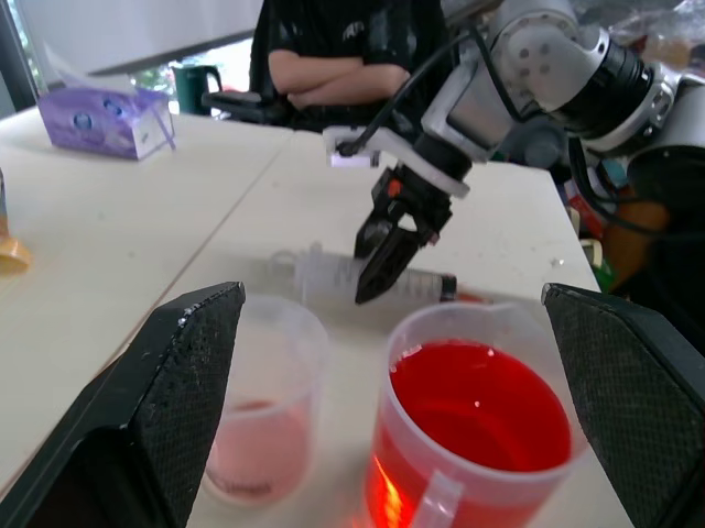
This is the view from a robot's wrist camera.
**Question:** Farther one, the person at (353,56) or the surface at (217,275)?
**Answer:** the person at (353,56)

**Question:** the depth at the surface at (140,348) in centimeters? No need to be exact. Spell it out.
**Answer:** seven centimetres

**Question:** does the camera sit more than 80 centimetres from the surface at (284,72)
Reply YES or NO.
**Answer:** YES

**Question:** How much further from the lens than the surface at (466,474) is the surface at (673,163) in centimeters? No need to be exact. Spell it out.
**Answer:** twelve centimetres

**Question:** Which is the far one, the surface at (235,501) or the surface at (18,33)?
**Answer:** the surface at (18,33)

